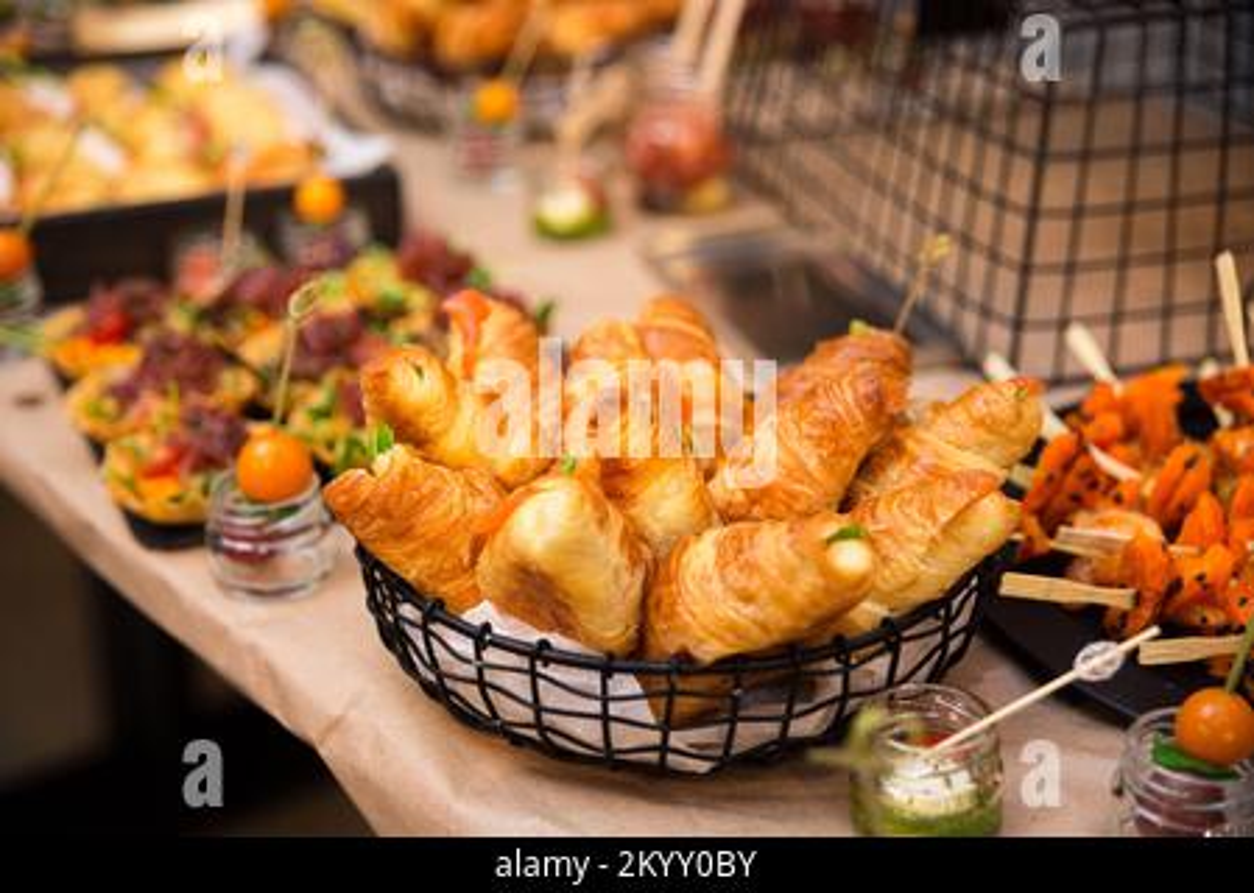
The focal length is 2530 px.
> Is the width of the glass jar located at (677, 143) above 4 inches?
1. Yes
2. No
2.
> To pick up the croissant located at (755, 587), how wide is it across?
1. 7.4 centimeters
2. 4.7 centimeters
2.
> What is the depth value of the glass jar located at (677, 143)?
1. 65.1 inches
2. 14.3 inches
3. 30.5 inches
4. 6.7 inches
1.
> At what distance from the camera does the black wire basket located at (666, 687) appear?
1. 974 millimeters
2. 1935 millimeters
1.
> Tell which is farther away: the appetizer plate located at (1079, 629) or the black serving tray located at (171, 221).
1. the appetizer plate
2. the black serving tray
2.
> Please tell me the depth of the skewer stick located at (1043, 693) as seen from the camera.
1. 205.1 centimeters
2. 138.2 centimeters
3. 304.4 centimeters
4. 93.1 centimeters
4.
